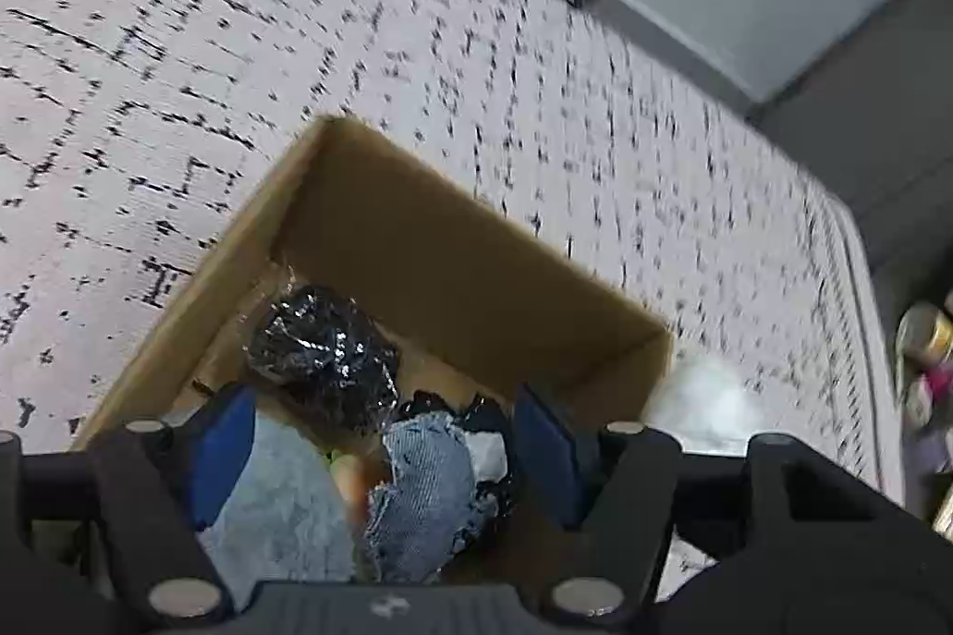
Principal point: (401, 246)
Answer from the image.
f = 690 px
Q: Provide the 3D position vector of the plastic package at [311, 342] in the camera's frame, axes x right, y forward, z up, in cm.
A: (-2.6, 23.7, -3.8)
